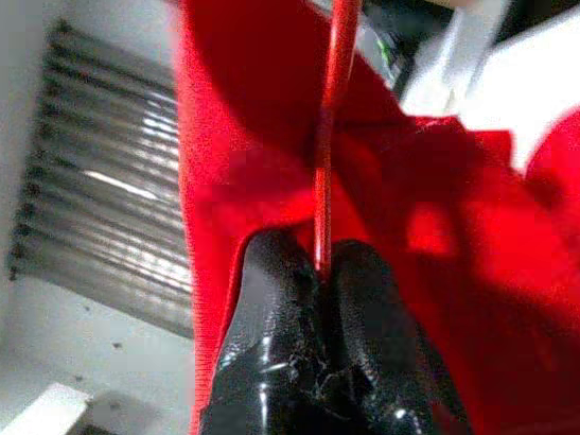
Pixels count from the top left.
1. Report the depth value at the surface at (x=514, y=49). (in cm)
~50.8 centimeters.
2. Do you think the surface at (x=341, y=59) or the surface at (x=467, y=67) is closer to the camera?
The surface at (x=341, y=59).
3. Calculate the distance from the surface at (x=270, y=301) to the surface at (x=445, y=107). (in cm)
~70.8 centimeters.
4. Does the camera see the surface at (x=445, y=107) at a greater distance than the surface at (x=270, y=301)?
Yes.
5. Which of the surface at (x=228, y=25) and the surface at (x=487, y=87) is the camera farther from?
The surface at (x=487, y=87).
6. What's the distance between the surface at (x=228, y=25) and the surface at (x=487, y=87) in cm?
~54.6 centimeters.
